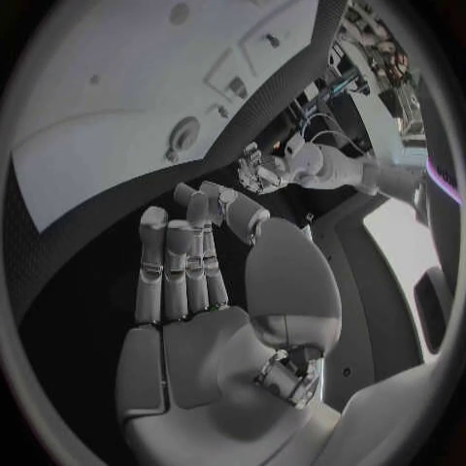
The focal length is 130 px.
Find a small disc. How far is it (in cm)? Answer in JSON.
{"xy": [182, 135], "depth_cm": 18.9}
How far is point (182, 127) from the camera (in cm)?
17.7
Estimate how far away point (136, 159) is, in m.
0.16
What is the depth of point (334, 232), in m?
1.98
